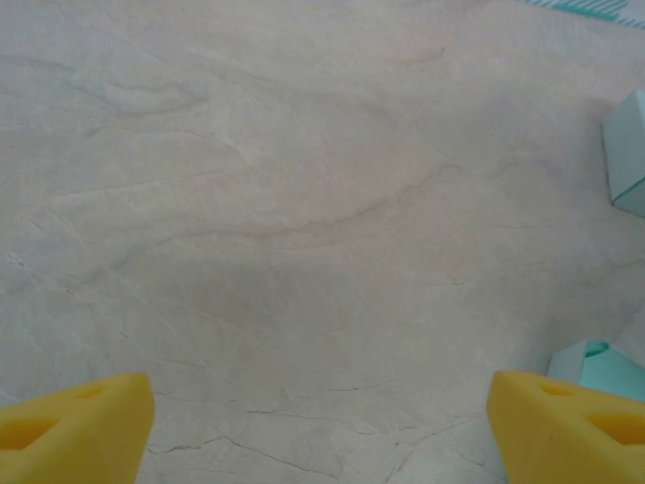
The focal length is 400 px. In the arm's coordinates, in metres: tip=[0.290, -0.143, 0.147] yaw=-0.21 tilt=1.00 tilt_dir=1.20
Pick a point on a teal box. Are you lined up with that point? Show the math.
Teal box: pixel (623, 126)
Going straight down, the gripper lands at: (261, 435)
Gap right in the picture ≈ 0.302 m
Gap up in the picture ≈ 0.245 m
Picture right, in the arm's axes = (cos(yaw), sin(yaw)) = (cos(-0.21), sin(-0.21)) = (0.978, -0.208)
Picture up, in the arm's axes = (-sin(yaw), cos(yaw)) = (0.208, 0.978)
Move = gap right × picture right + gap up × picture up = 0.302 × (0.978, -0.208) + 0.245 × (0.208, 0.978) = (0.346, 0.177) m
New position = tip + move = (0.290, -0.143) + (0.346, 0.177) = (0.636, 0.034) m
Length of the move = √(0.346² + 0.177²) = 0.389 m
Lined up (within 0.02 m)? 0.389 ≥ 0.02, so no
